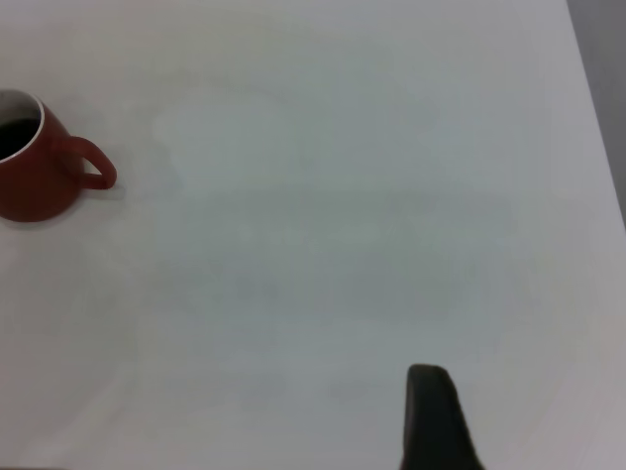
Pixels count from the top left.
Between the spot at pixel column 290, row 13 and the spot at pixel column 230, row 279, the one more in the foreground is the spot at pixel column 230, row 279.
The scene depth at the spot at pixel column 490, row 194 is 552 millimeters.
The segment joining the spot at pixel column 290, row 13 and the spot at pixel column 391, row 361 has a length of 399 millimeters.
The spot at pixel column 147, row 115 is at a depth of 596 millimeters.
